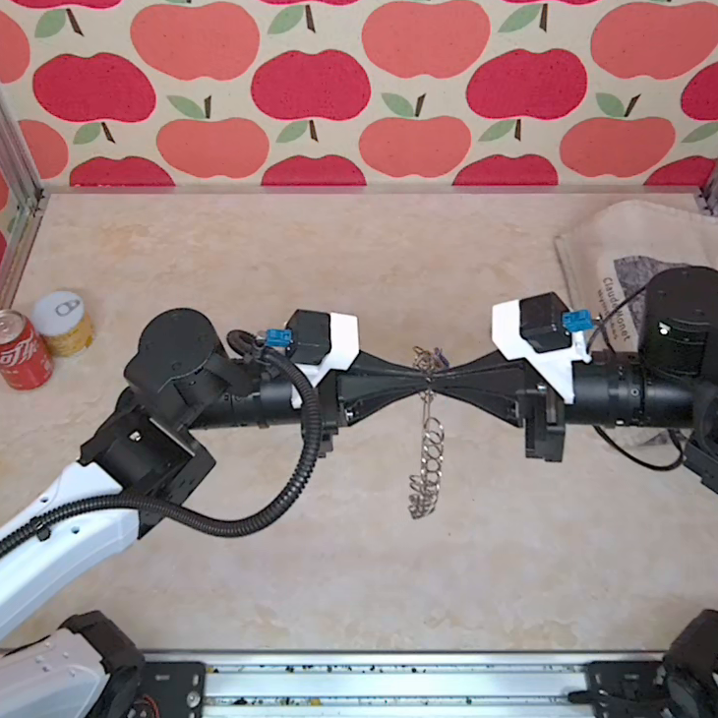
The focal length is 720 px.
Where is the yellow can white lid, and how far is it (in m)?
(61, 317), 1.012 m
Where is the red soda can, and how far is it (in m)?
(22, 355), 0.931 m
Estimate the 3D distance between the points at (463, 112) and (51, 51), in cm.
64.7
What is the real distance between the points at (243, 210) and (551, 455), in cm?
77.6
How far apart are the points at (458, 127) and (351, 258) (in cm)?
28.3
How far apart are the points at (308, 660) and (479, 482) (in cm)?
29.0
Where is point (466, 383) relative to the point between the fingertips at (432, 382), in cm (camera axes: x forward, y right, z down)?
-2.5, 2.3, -0.4
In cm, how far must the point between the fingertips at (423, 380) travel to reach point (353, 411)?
6.4
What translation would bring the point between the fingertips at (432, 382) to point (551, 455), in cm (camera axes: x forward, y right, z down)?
-3.7, 8.5, 5.0
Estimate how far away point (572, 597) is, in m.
0.817
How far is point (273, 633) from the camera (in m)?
0.797
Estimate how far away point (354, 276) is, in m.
1.128
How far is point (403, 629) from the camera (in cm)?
80.0
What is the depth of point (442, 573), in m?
0.837
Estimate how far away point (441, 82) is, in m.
1.132
